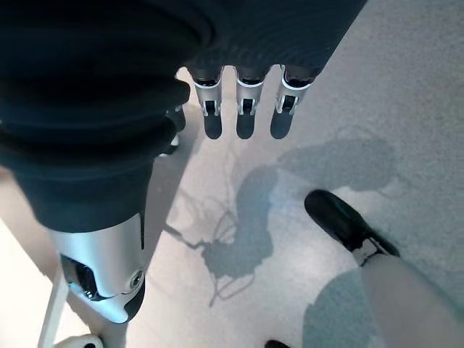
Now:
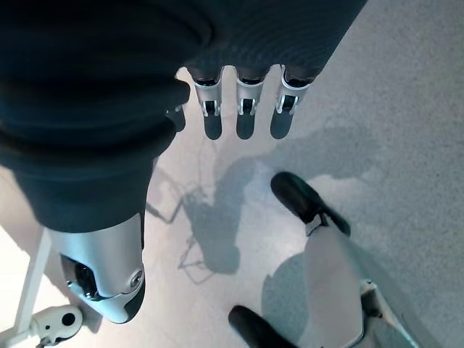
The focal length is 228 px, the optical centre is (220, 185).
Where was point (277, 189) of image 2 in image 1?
[312, 210]
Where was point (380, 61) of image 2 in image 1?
[420, 68]
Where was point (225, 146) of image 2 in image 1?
[250, 164]
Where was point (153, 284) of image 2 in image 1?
[176, 314]
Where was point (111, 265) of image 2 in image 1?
on the gripper
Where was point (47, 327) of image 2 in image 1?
out of view
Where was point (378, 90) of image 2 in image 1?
[420, 98]
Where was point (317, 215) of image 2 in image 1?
[367, 241]
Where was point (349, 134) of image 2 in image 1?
[391, 147]
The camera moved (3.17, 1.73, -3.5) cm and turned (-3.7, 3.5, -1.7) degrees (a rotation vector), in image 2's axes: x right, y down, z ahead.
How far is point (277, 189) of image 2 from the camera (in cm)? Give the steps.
Match in image 1: (312, 210)
Lens distortion: small
With the camera's turn undone = (312, 210) rotated by (3.7, -3.5, 1.7) degrees = (295, 197)
Shift in x = 295 − 277 = 18 px
Pixels from centre = 295 − 220 = 75 px
Depth = (focal length × move right − pixels from centre × move ahead) / shift = (228 × 3.17 − 75 × (-3.5)) / 18 = (722.76 − (-262.5)) / 18 = 985.26 / 18 = 54.7 cm
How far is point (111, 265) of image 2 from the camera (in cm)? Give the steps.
Match in image 1: it moves with the camera, so can't triangulate
Depth by eye ≈ 10.2 cm
